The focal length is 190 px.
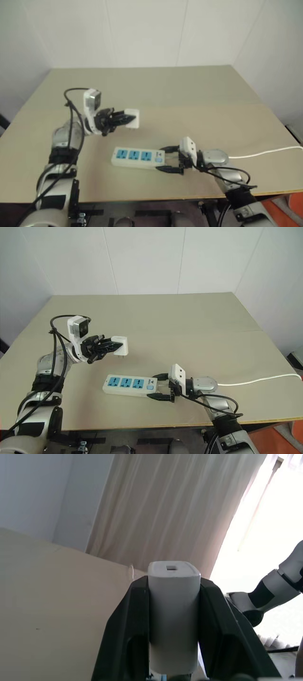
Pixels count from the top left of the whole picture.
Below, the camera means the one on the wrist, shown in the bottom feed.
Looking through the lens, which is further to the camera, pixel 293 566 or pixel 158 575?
pixel 293 566

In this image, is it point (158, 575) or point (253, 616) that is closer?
point (158, 575)

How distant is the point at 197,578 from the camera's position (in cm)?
7.7

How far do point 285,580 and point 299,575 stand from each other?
0.97 inches

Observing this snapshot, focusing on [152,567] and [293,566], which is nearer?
[152,567]

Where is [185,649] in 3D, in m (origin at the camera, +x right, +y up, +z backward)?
(0.015, -0.035, -0.079)

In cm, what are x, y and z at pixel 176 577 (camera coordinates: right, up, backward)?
(1.0, -0.3, -7.4)

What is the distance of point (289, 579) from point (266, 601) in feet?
0.19

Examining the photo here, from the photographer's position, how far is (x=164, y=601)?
0.08 metres

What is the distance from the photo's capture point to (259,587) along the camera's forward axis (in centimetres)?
37.9

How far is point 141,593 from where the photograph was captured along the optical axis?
76mm

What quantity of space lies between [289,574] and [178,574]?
36.5 centimetres

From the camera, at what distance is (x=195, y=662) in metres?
0.08

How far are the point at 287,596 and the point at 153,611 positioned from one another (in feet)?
1.24

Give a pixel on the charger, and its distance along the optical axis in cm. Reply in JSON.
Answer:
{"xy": [173, 619], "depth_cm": 7.7}

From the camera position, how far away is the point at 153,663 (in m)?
0.08

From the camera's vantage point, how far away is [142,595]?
0.07m

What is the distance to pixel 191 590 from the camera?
76 millimetres
